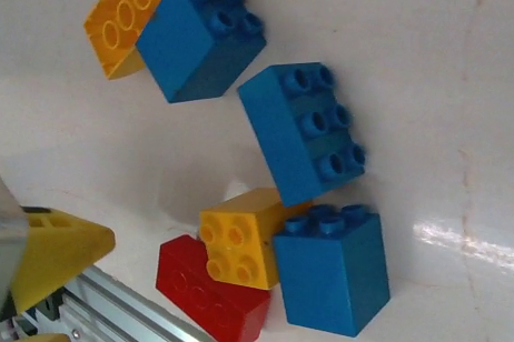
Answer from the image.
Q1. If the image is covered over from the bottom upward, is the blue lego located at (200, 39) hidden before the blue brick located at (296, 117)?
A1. no

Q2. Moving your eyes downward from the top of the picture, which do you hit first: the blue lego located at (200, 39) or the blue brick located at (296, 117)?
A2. the blue lego

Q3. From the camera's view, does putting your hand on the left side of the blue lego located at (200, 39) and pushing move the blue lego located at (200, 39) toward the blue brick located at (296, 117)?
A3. yes

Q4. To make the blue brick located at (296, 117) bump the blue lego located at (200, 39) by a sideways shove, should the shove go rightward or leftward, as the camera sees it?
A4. leftward

